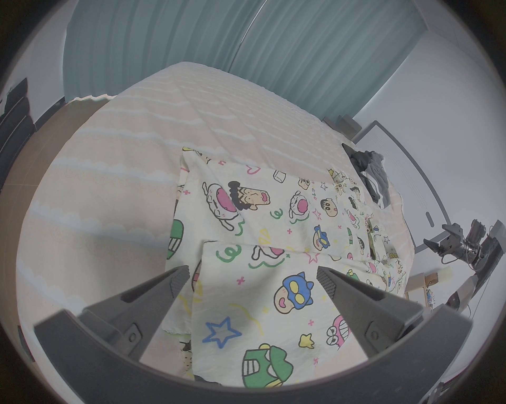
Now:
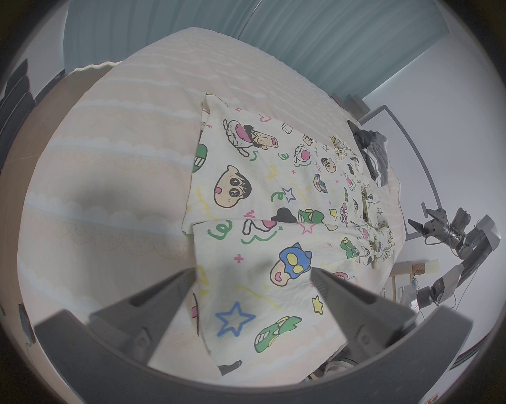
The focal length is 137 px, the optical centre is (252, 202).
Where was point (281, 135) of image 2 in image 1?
[273, 187]
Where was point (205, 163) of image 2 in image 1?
[181, 244]
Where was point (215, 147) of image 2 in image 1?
[193, 221]
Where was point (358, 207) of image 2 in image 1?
[364, 244]
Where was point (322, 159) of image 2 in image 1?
[322, 202]
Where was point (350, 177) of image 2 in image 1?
[352, 212]
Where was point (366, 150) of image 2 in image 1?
[365, 172]
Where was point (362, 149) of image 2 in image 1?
[360, 172]
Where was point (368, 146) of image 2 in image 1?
[365, 168]
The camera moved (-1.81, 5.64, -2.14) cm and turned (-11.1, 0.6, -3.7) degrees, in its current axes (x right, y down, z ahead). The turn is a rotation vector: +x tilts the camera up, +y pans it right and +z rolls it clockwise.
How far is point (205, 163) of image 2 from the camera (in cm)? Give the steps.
Same point in image 1: (181, 244)
Lens distortion: too large to triangulate
Depth by eye ≈ 14.3 cm
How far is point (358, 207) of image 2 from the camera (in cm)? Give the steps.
Same point in image 1: (364, 244)
Lens distortion: too large to triangulate
Depth by eye ≈ 31.2 cm
